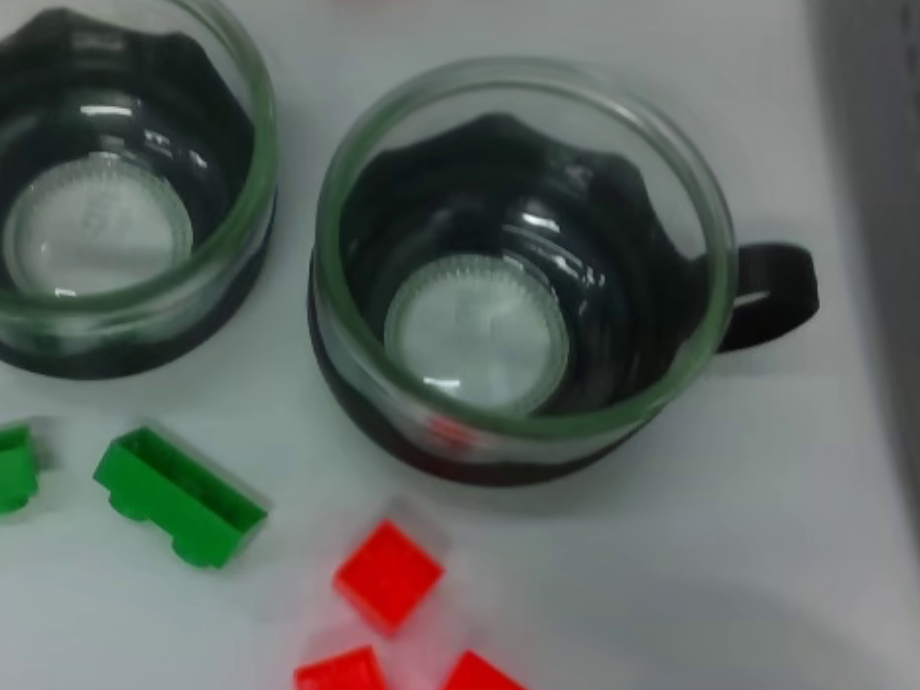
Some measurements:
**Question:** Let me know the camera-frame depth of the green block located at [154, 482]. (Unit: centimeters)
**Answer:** 22.8 centimeters, roughly.

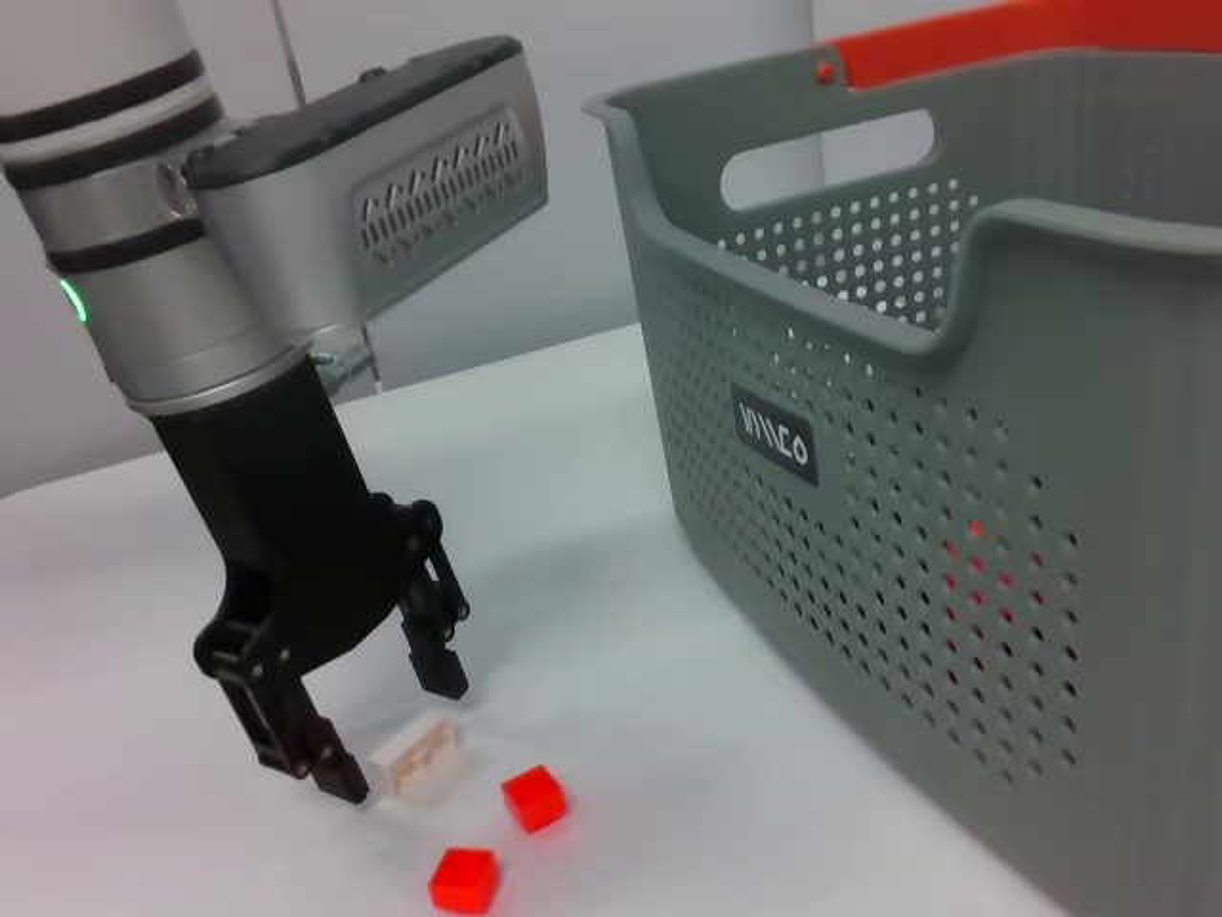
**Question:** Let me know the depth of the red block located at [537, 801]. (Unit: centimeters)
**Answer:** 37.7 centimeters, roughly.

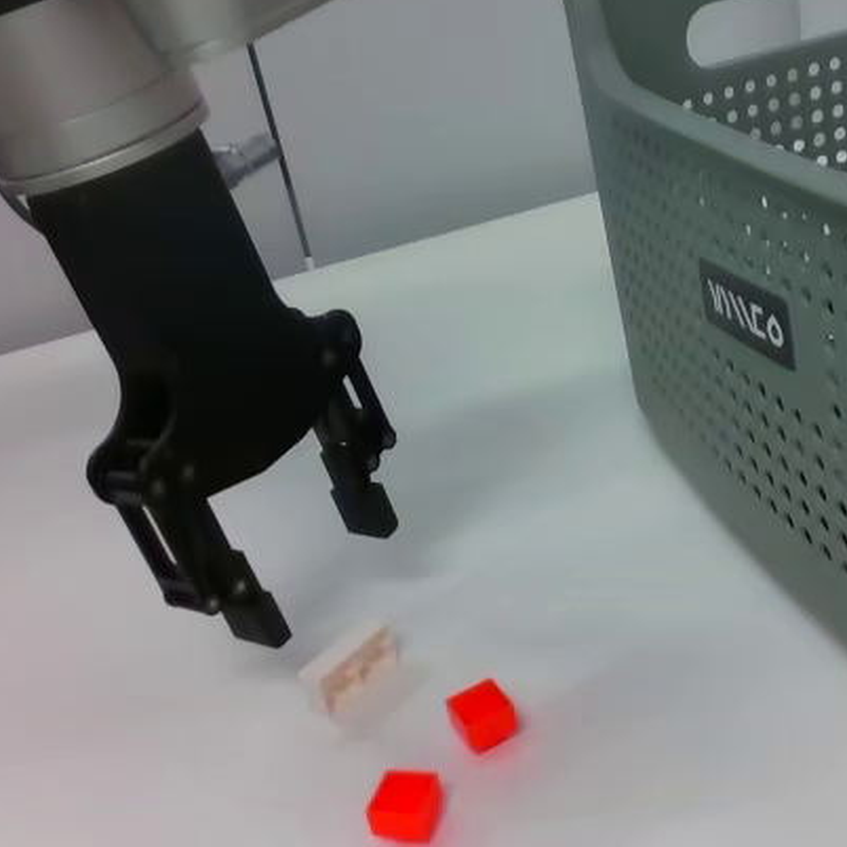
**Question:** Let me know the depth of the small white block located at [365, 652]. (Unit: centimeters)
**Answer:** 42.2 centimeters, roughly.

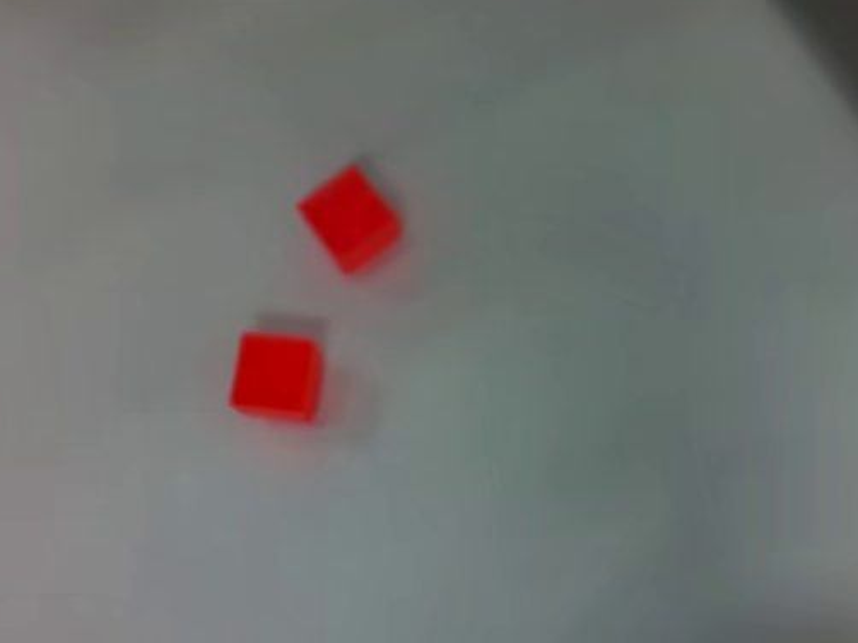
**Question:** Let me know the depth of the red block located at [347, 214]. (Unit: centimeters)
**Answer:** 22.2 centimeters, roughly.

